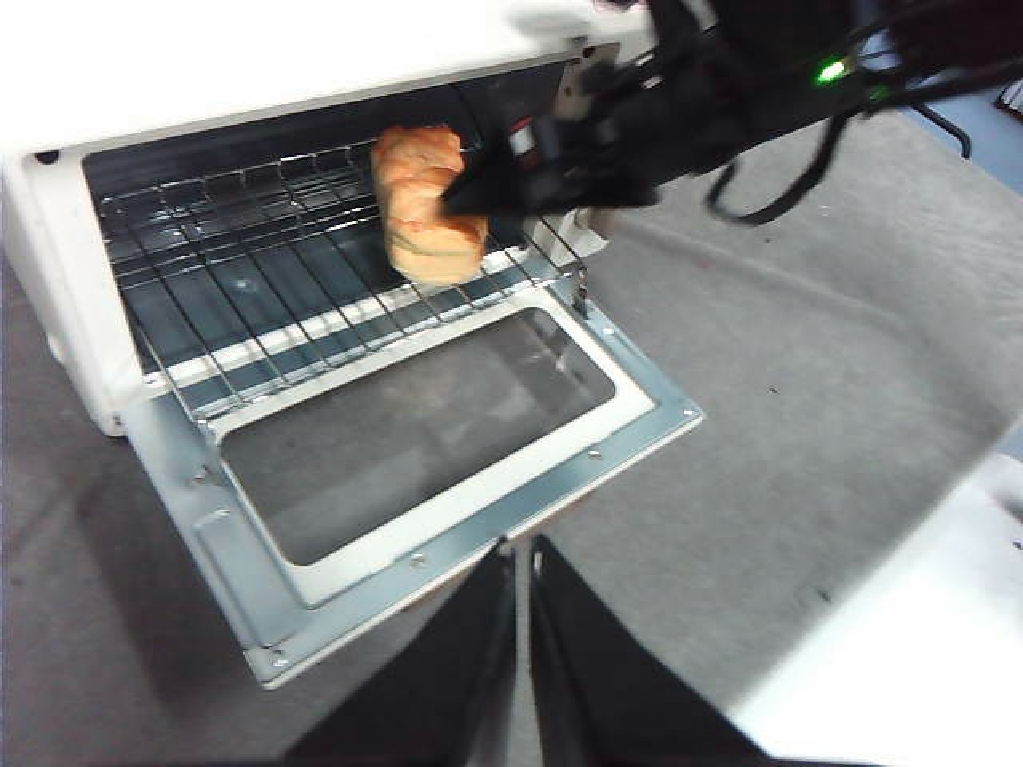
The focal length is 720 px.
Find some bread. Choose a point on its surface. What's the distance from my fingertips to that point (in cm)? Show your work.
Where the fingertips would meet: pixel (529, 558), depth ≈ 12.3 cm
Bread: pixel (435, 248), depth ≈ 41.6 cm
Ahead = object depth - fingertip depth = 41.6 - 12.3 = 29.3 cm
Right of the fingertips ≈ -5.2 cm
Down from the fingertips ≈ -10.8 cm
Straight-line distance = sqrt(ahead^2 + right^2 + down^2) = sqrt(29.3^2 + (-5.2)^2 + (-10.8)^2) = 31.7 cm
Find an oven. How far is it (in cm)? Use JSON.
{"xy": [342, 427], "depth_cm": 43.7}
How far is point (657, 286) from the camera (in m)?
0.585
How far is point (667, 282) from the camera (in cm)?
59.3
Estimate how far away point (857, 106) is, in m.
0.300
